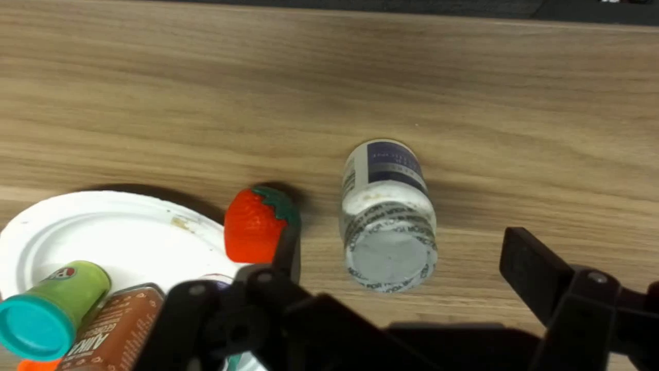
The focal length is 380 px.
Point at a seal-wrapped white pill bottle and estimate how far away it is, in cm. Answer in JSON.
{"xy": [389, 212], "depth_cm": 16.0}
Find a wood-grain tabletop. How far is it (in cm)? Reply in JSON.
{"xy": [154, 118], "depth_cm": 22.8}
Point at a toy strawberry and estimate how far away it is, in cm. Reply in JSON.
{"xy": [255, 226], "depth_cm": 21.3}
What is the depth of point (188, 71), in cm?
21.4
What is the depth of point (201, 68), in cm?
21.3
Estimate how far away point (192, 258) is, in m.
0.28
